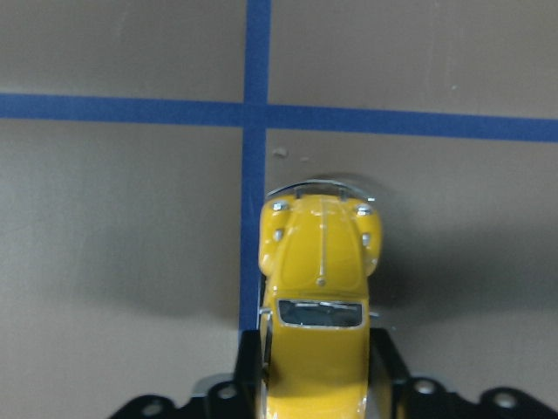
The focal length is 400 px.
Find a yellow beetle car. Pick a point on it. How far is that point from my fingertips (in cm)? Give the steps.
Where the fingertips would meet: at (312, 356), depth: about 16.0 cm
Yellow beetle car: at (320, 227), depth: about 15.1 cm
Ahead = object depth - fingertip depth = 15.1 - 16.0 = -0.9 cm
Right of the fingertips: about 0.2 cm
Down from the fingertips: about -5.1 cm
Total distance = sqrt(ahead^2 + right^2 + down^2) = sqrt((-0.9)^2 + 0.2^2 + (-5.1)^2) = 5.2 cm
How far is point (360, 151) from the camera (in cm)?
17.6
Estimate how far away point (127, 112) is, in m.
0.17
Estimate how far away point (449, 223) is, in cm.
18.1
